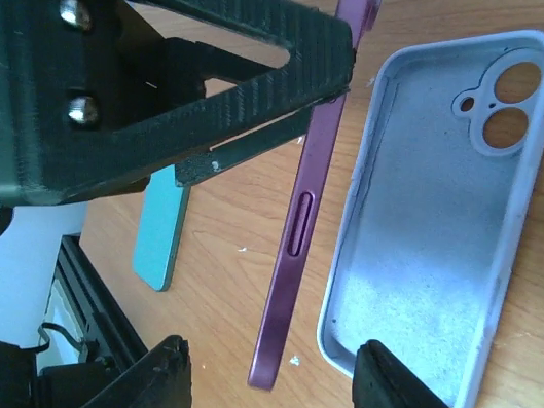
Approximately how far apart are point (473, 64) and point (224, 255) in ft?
0.629

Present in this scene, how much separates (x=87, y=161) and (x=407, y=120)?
0.484ft

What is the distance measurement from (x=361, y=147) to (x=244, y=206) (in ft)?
0.341

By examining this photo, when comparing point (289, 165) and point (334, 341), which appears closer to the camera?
point (334, 341)

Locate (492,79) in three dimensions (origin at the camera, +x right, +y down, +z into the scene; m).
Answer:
(0.088, -0.050, 0.162)

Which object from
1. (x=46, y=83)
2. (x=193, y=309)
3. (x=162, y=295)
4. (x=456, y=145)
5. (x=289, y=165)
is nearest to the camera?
(x=46, y=83)

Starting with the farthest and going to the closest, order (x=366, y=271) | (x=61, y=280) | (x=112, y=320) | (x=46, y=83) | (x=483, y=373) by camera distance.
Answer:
1. (x=61, y=280)
2. (x=112, y=320)
3. (x=366, y=271)
4. (x=483, y=373)
5. (x=46, y=83)

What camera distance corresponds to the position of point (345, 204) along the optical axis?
0.693ft

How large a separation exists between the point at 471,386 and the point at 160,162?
0.448ft

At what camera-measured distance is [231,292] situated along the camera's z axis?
274 mm

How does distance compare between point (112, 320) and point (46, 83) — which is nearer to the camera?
point (46, 83)

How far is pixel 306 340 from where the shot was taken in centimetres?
21.8

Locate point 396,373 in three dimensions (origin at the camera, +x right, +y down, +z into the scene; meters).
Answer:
(0.023, 0.031, 0.073)

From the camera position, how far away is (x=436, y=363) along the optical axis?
0.536 ft

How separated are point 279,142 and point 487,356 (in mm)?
118

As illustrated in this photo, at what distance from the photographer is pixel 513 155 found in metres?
0.152

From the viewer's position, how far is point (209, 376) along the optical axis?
0.281 m

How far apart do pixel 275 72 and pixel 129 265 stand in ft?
1.179

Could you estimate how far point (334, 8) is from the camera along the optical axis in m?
0.236

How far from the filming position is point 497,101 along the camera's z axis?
16.0cm

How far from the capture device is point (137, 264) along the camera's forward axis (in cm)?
37.6

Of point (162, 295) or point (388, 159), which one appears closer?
point (388, 159)

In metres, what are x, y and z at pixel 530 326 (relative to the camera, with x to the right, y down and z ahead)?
(0.091, 0.043, 0.140)
